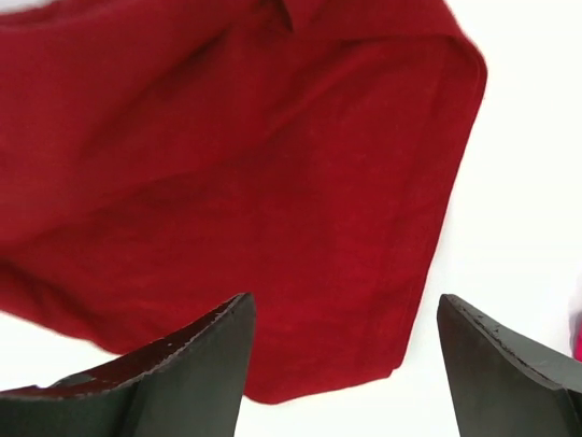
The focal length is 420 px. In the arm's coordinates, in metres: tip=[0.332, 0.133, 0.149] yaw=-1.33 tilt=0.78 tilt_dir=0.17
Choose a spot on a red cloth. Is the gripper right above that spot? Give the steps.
Red cloth: at (207, 147)
Going straight down, the gripper lands at: (336, 260)
Offset right in the image: about -0.071 m
Offset up in the image: about 0.068 m
Image right, in the arm's axes = (cos(yaw), sin(yaw)) = (cos(-1.33), sin(-1.33)) = (0.238, -0.971)
Image up, in the arm's axes = (-sin(yaw), cos(yaw)) = (0.971, 0.238)
Move = offset right * image right + offset up * image up = -0.071 * (0.238, -0.971) + 0.068 * (0.971, 0.238) = (0.049, 0.085) m
Goal = tip + move = (0.332, 0.133) + (0.049, 0.085) = (0.381, 0.218) m
Distance to move = sqrt(0.049^2 + 0.085^2) = 0.098 m
Lined up (within 0.02 m)? 0.098 >= 0.02, so no
